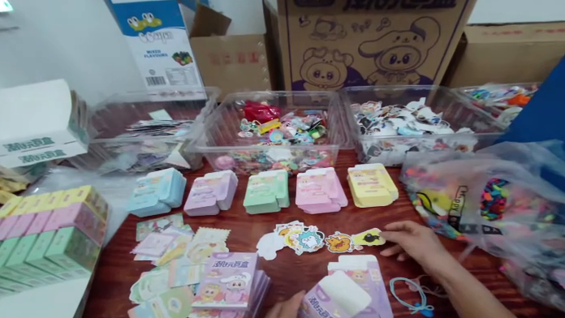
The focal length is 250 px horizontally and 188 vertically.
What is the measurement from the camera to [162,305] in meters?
0.34

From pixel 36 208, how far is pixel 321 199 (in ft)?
1.69

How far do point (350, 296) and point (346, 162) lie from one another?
48.5 cm

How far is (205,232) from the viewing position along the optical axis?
483 millimetres

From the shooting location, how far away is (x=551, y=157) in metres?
0.39

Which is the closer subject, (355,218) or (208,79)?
(355,218)

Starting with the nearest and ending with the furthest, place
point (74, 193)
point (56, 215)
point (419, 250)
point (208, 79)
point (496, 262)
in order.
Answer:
point (419, 250), point (496, 262), point (56, 215), point (74, 193), point (208, 79)

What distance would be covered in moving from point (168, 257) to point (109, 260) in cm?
10.9

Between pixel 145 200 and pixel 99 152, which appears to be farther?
pixel 99 152

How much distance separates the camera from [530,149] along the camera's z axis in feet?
1.35

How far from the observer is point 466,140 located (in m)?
0.62

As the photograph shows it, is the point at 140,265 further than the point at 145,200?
No

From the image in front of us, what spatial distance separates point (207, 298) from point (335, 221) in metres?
0.30

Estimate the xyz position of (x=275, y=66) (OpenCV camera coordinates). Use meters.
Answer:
(-0.018, -0.482, 1.157)

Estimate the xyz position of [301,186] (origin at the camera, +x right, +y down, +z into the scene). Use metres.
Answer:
(0.043, 0.080, 0.536)

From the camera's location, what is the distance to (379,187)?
1.679ft

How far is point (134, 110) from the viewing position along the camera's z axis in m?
0.96

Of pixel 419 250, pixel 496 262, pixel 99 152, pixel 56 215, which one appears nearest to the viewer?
pixel 419 250

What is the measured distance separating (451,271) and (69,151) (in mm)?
693

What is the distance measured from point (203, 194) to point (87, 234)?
0.21 meters

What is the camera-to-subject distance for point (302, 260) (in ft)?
1.32

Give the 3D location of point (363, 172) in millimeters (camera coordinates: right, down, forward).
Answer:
(190, 41, 577)

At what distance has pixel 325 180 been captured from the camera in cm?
54.1
